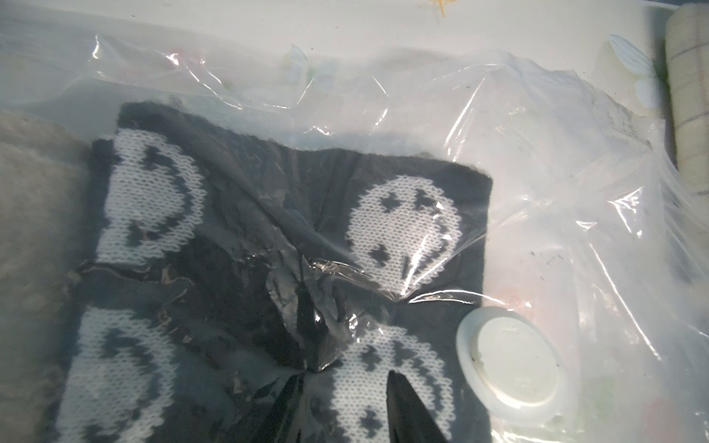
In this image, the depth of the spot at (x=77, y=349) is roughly 10.2cm.
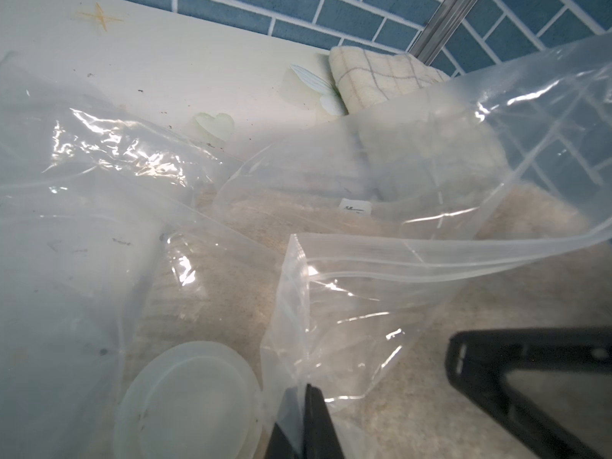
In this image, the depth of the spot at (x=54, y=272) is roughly 12.8cm.
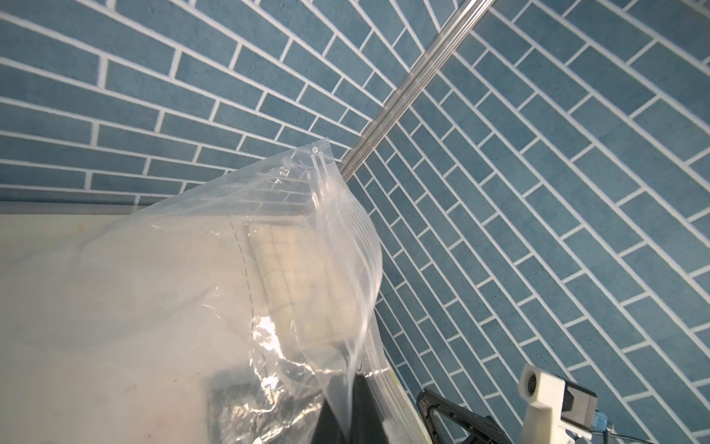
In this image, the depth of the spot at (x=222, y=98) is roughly 36.4cm.
